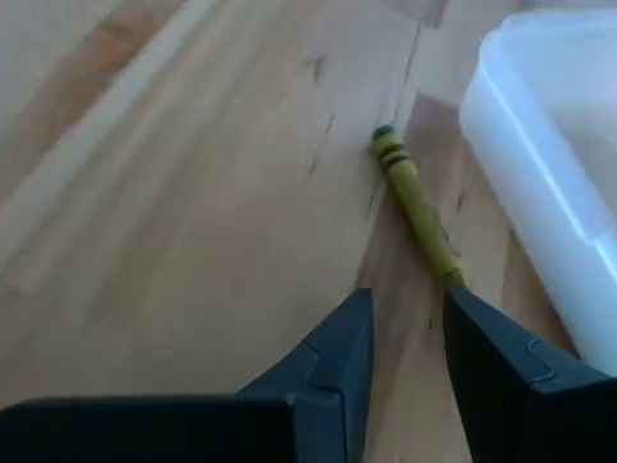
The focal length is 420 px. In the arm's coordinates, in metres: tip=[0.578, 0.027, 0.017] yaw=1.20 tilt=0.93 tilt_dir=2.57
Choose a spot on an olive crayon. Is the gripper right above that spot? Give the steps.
Olive crayon: at (417, 212)
Spot straight below the gripper: (398, 314)
Offset right in the image ≈ 0.005 m
Offset up in the image ≈ 0.030 m
Image right, in the arm's axes = (cos(yaw), sin(yaw)) = (cos(1.20), sin(1.20)) = (0.362, 0.932)
Image up, in the arm's axes = (-sin(yaw), cos(yaw)) = (-0.932, 0.362)
Move = offset right * image right + offset up * image up = 0.005 * (0.362, 0.932) + 0.030 * (-0.932, 0.362) = (-0.026, 0.016) m
Goal = tip + move = (0.578, 0.027) + (-0.026, 0.016) = (0.552, 0.043) m
Distance to move = sqrt((-0.026)^2 + 0.016^2) = 0.031 m
Lined up (within 0.02 m)? 0.031 >= 0.02, so no
